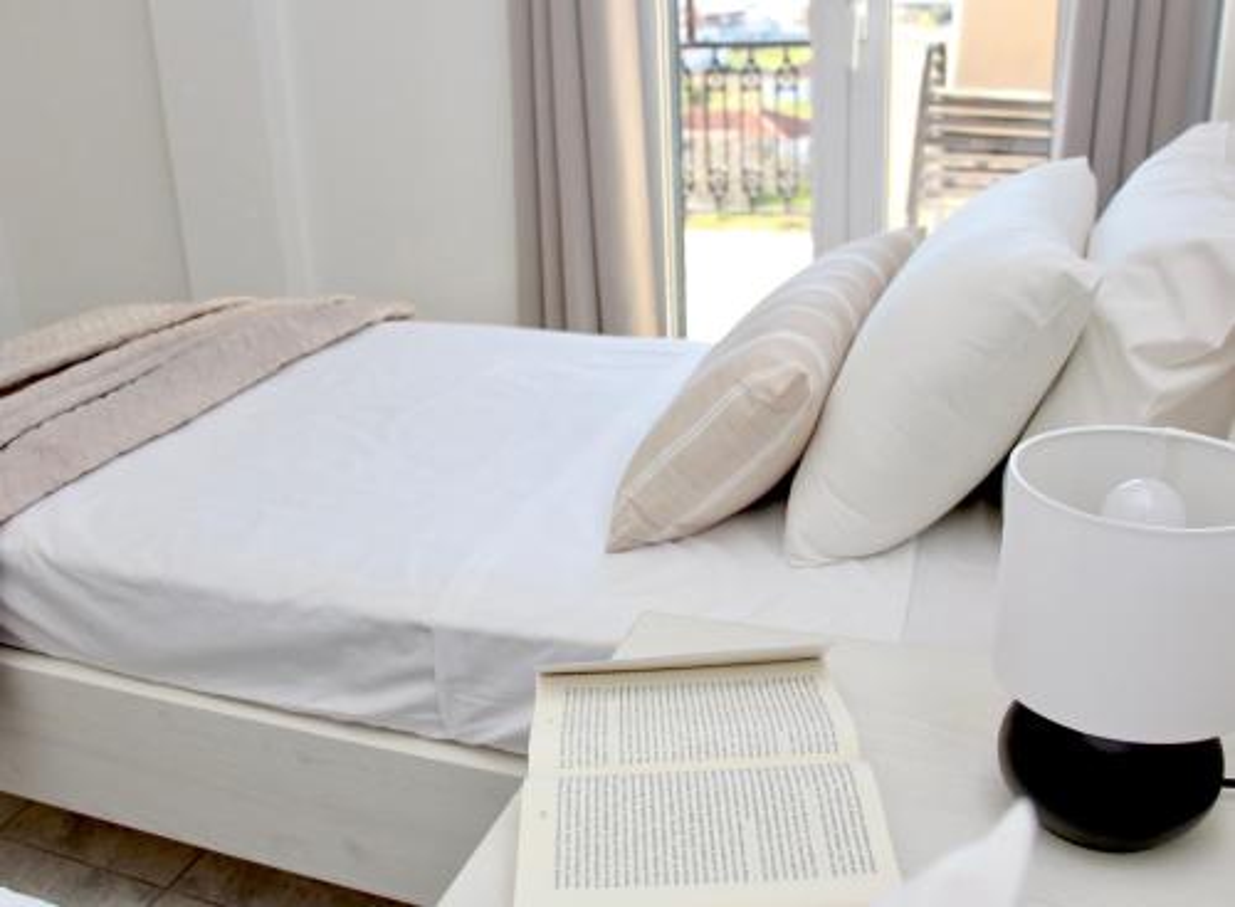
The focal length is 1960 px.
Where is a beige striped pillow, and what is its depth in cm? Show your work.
Pixel: (752, 399)
Edge pixels: (623, 549), (897, 231)
Apparent size = √((897 − 623)² + (549 − 231)²) = 420 px
Real size ≈ 39.8 cm
Distance from the camera = focal length × real size ÷ apparent size = 1960 × 39.8 ÷ 420 = 185.7 cm
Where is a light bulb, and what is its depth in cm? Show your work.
Pixel: (1144, 505)
Edge pixels: (1105, 497), (1186, 512)
Apparent size = √((1186 − 1105)² + (512 − 497)²) = 82 px
Real size ≈ 5.5 cm
Distance from the camera = focal length × real size ÷ apparent size = 1960 × 5.5 ÷ 82 = 131.5 cm
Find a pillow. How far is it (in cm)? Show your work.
Pixel: (949, 367)
Edge pixels: (806, 564), (1083, 164)
Apparent size = √((1083 − 806)² + (564 − 164)²) = 487 px
Real size ≈ 43.8 cm
Distance from the camera = focal length × real size ÷ apparent size = 1960 × 43.8 ÷ 487 = 176.3 cm
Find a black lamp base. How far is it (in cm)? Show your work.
Pixel: (1107, 782)
Edge pixels: (1001, 759), (1211, 804)
Apparent size = √((1211 − 1001)² + (804 − 759)²) = 215 px
Real size ≈ 14.4 cm
Distance from the camera = focal length × real size ÷ apparent size = 1960 × 14.4 ÷ 215 = 131.3 cm
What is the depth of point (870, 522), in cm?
180.8
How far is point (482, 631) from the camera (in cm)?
180.6
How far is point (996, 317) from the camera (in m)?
1.696
